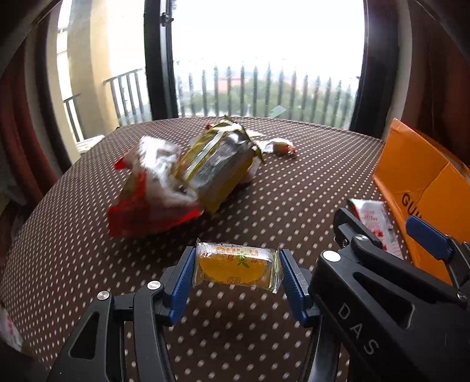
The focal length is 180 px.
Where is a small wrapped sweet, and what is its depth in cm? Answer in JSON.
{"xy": [281, 147], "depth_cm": 27.9}
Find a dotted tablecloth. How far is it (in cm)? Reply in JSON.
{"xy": [264, 199], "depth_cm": 20.1}
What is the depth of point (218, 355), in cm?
9.2
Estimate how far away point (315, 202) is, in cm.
19.7
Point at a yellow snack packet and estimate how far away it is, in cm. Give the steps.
Location: (235, 269)
Edges: (236, 285), (240, 245)
Size in pixels = √((240 − 236)² + (285 − 245)²) = 40 px
Physical size ≈ 2.3 cm
Depth = focal length × physical size ÷ size in pixels = 180 × 2.3 ÷ 40 = 10.3 cm
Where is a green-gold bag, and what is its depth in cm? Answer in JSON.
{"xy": [217, 167], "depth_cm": 15.9}
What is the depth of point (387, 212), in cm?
18.6
